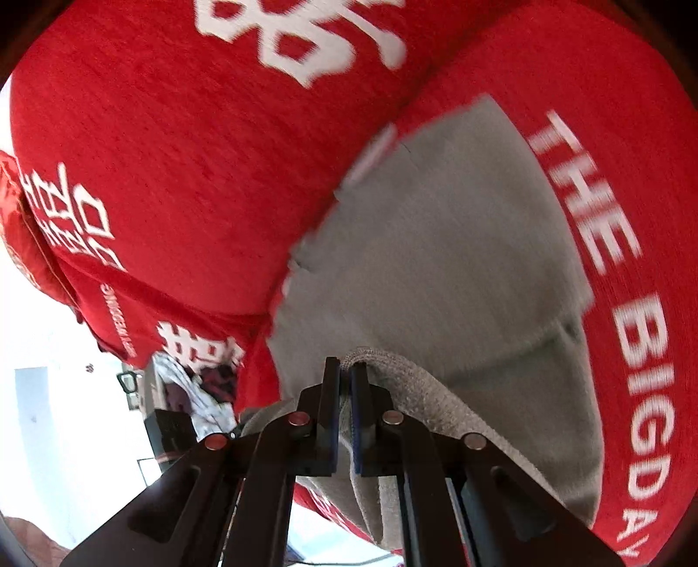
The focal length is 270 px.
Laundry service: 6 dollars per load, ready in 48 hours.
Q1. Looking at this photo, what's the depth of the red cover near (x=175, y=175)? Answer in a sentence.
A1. The red cover near (x=175, y=175) lies at roughly 22.6 centimetres from the camera.

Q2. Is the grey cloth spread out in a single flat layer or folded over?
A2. The grey cloth is folded over.

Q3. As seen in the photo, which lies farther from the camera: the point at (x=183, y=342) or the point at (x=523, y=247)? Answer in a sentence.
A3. In this photo, of the point at (x=183, y=342) and the point at (x=523, y=247), the more distant one is the point at (x=183, y=342).

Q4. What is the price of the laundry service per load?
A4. It costs 6 dollars per load.

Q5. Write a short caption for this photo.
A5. Gripper holding grey cloth over red printed fabric

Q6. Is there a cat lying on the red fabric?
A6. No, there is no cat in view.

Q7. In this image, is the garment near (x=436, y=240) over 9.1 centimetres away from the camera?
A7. yep

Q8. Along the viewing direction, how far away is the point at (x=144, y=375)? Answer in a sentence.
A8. The z-distance from the camera to the point at (x=144, y=375) is 77.8 centimetres.

